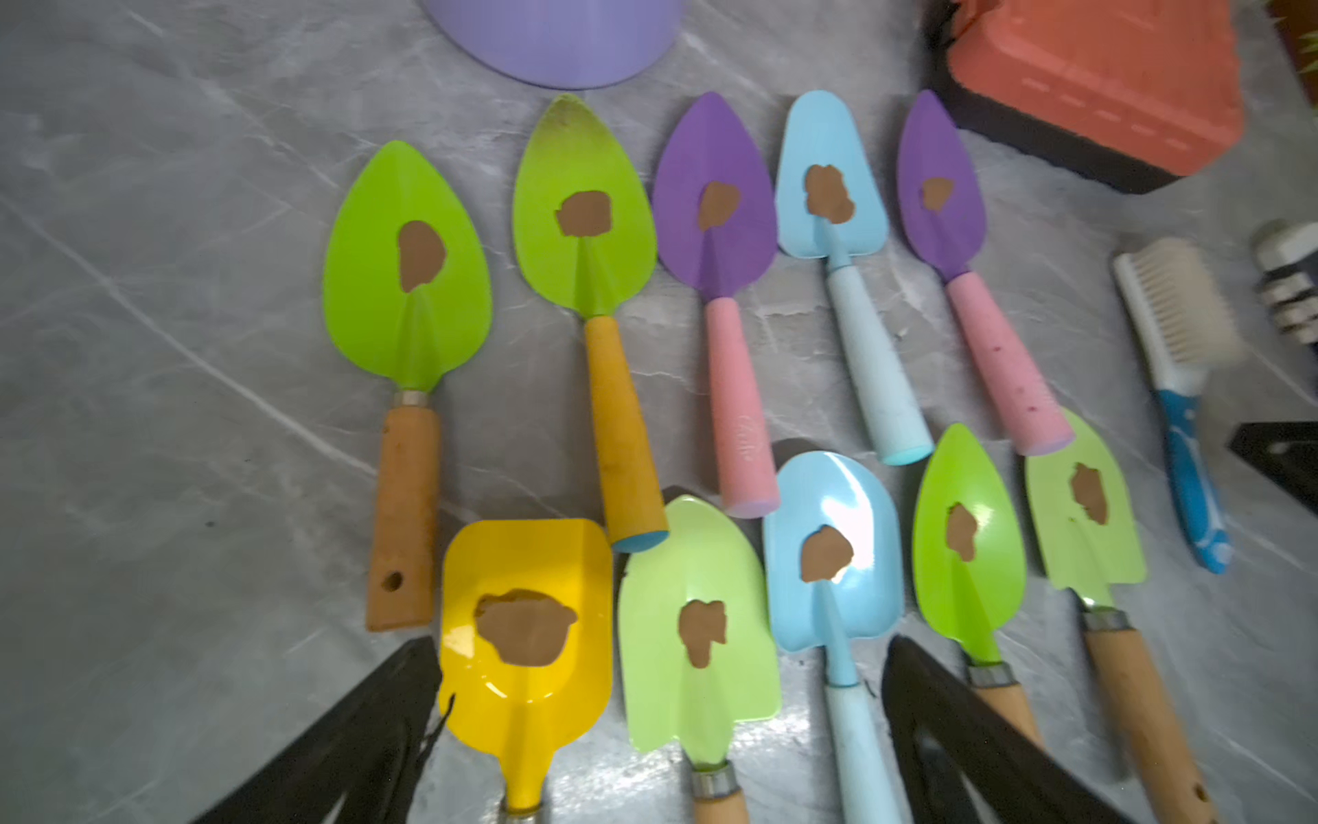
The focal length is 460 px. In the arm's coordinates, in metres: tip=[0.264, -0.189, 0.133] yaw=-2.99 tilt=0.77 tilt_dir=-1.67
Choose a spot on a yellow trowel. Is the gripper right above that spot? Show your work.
Yellow trowel: pixel (529, 684)
Spot straight below the gripper: (597, 604)
Gap right in the image: about -0.026 m
Gap up in the image: about -0.030 m
Image right, in the arm's axes = (cos(yaw), sin(yaw)) = (cos(-2.99), sin(-2.99)) = (-0.989, -0.151)
Image up, in the arm's axes = (-sin(yaw), cos(yaw)) = (0.151, -0.989)
Move = gap right * image right + gap up * image up = -0.026 * (-0.989, -0.151) + (-0.030) * (0.151, -0.989) = (0.021, 0.034) m
Target = tip + move = (0.264, -0.189) + (0.021, 0.034) = (0.285, -0.155) m
Distance to move = sqrt(0.021^2 + 0.034^2) = 0.040 m
Lined up (within 0.02 m)? 0.040 >= 0.02, so no
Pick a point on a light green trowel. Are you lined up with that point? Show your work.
Light green trowel: pixel (696, 628)
Spot straight below the gripper: (597, 604)
Gap right in the image: about 0.047 m
Gap up in the image: about -0.012 m
Image right, in the arm's axes = (cos(yaw), sin(yaw)) = (cos(-2.99), sin(-2.99)) = (-0.989, -0.151)
Image up, in the arm's axes = (-sin(yaw), cos(yaw)) = (0.151, -0.989)
Move = gap right * image right + gap up * image up = 0.047 * (-0.989, -0.151) + (-0.012) * (0.151, -0.989) = (-0.048, 0.005) m
Target = tip + move = (0.264, -0.189) + (-0.048, 0.005) = (0.216, -0.184) m
Distance to move = sqrt((-0.048)^2 + 0.005^2) = 0.048 m
Lined up (within 0.02 m)? 0.048 >= 0.02, so no
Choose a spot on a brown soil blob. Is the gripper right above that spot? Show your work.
Brown soil blob: pixel (526, 628)
Spot straight below the gripper: (597, 604)
Gap right in the image: about -0.029 m
Gap up in the image: about -0.009 m
Image right, in the arm's axes = (cos(yaw), sin(yaw)) = (cos(-2.99), sin(-2.99)) = (-0.989, -0.151)
Image up, in the arm's axes = (-sin(yaw), cos(yaw)) = (0.151, -0.989)
Move = gap right * image right + gap up * image up = -0.029 * (-0.989, -0.151) + (-0.009) * (0.151, -0.989) = (0.027, 0.013) m
Target = tip + move = (0.264, -0.189) + (0.027, 0.013) = (0.291, -0.176) m
Distance to move = sqrt(0.027^2 + 0.013^2) = 0.030 m
Lined up (within 0.02 m)? 0.030 >= 0.02, so no
